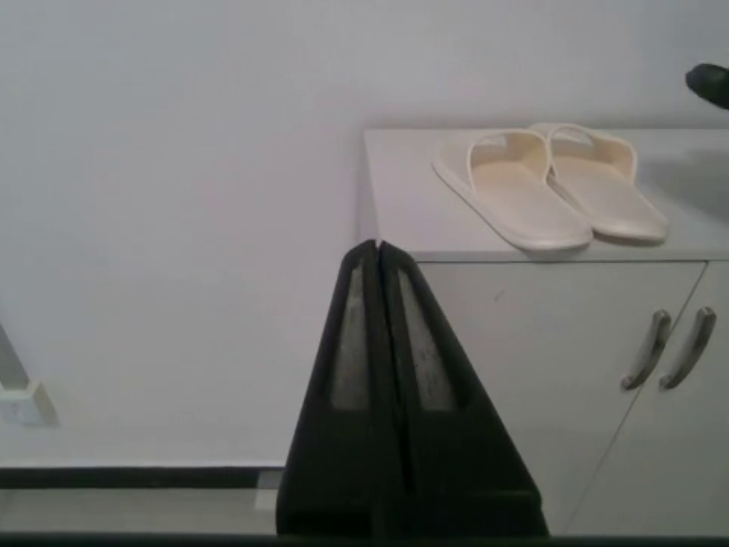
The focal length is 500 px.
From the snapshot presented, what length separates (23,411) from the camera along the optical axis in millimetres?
627

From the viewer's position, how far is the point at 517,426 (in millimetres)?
398

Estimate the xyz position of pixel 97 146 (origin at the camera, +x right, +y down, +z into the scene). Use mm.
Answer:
(-257, -122, 459)

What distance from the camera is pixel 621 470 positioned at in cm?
44.9

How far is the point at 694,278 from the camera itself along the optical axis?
0.325m

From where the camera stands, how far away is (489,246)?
0.296 m

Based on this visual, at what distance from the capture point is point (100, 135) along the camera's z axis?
1.489 feet

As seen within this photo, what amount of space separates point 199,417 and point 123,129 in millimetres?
410

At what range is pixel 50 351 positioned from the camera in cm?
59.2

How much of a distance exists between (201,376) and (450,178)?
44.1cm

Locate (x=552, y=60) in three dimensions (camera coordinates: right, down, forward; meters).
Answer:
(0.172, -0.197, 0.464)

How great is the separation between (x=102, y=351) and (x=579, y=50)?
623mm

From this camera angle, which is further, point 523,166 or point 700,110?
point 700,110

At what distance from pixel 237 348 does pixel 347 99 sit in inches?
13.04

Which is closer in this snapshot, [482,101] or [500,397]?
[500,397]

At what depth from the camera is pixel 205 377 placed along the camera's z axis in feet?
2.095

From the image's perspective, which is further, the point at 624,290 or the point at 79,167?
the point at 79,167

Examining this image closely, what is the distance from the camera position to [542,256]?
0.982ft

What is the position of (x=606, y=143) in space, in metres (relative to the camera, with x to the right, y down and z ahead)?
(0.177, -0.095, 0.372)

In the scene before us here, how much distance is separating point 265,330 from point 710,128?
0.529 m

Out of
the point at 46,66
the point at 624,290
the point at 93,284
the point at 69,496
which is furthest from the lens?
the point at 69,496

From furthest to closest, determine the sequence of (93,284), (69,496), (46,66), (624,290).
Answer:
(69,496) → (93,284) → (46,66) → (624,290)

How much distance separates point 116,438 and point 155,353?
0.632 feet
